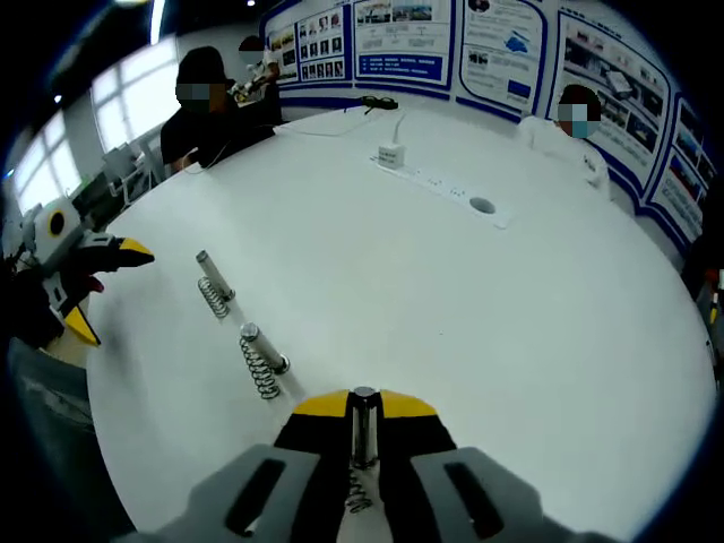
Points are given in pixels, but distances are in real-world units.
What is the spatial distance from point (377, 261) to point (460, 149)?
415mm

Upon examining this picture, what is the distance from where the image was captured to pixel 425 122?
61.3 cm

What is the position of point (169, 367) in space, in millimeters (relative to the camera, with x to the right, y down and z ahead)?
(-183, 81, 154)

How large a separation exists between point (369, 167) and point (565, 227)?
1.142 ft

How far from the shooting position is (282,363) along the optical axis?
0.159 meters

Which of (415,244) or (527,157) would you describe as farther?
(527,157)

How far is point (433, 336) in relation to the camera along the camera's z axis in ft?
0.592

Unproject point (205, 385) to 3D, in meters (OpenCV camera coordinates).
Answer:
(-0.132, 0.086, 0.149)

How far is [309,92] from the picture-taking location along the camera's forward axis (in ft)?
8.511

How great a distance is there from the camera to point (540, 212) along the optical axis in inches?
12.06

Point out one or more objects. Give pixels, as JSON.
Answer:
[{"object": "held pin", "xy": [363, 423]}, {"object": "spring", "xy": [358, 489]}]

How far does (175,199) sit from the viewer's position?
358 millimetres

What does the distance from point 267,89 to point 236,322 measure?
2.320 metres

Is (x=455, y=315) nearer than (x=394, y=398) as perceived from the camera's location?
No

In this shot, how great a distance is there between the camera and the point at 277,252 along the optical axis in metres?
0.243

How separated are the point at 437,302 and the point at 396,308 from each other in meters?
0.037

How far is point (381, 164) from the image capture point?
0.364 meters

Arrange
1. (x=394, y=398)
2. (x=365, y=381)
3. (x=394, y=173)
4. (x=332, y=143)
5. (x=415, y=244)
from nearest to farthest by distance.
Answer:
(x=394, y=398), (x=365, y=381), (x=415, y=244), (x=394, y=173), (x=332, y=143)
